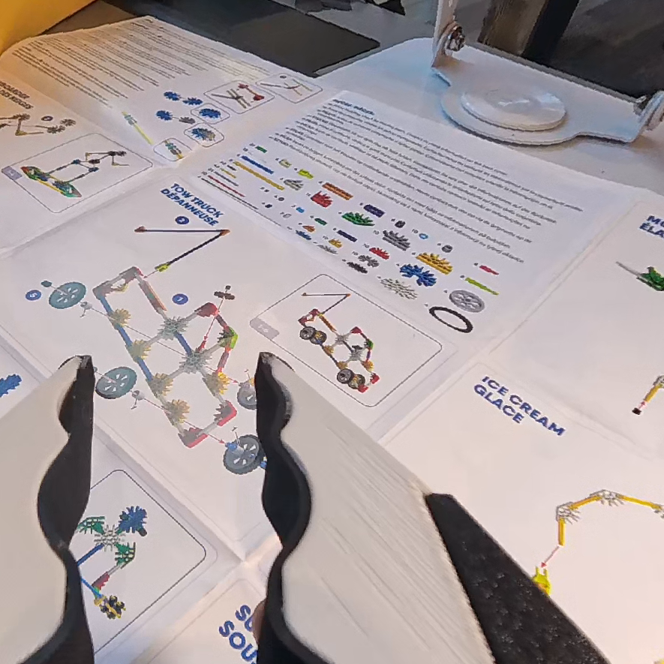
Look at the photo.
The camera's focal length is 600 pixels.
**Question:** The white instruction sheet at (475, 484) or the white lamp stand at (514, 109): which one is farther away from the camera?
**Answer:** Looks like the white lamp stand.

**Question:** Give me the range from the camera to the point at (662, 103).
**Answer:** The camera is 42.0 cm from the point at (662, 103).

**Question:** Estimate depth: the point at (235, 473).
**Answer:** Around 20.4 cm.

**Question:** Find the real distance, not the image one, between the white instruction sheet at (475, 484) and the point at (471, 57).
**Answer:** That's roughly 37.5 cm.

**Question:** What's the distance between the white lamp stand at (514, 109) and the point at (235, 473)?
**Answer:** Somewhere around 32.2 cm.

**Question:** Please compare the point at (10, 538) and the point at (231, 373) and say which is nearer to the camera.
**Answer:** Closer: the point at (10, 538)

**Question:** Tell me the distance between the camera and the point at (235, 225).
**Answer:** It's about 31.3 cm away.

**Question:** If I'm looking through this camera, how far away is the point at (272, 646)?
**Answer:** 6.9 cm from the camera.

